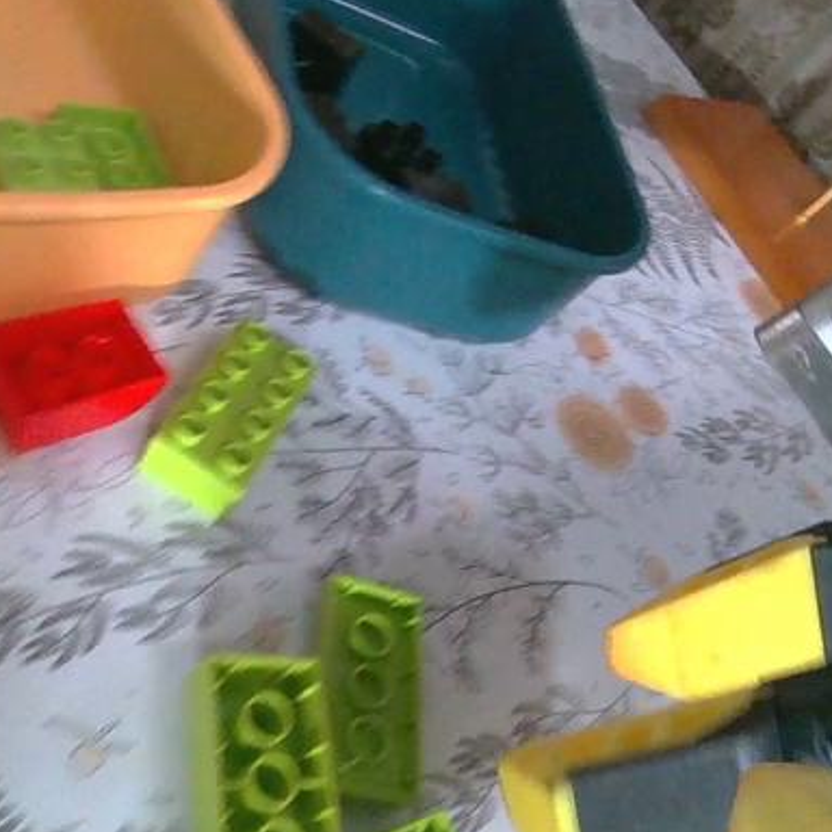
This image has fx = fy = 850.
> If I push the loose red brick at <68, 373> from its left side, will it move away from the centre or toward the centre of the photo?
toward the centre
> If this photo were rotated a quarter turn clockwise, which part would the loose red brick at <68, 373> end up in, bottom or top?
top
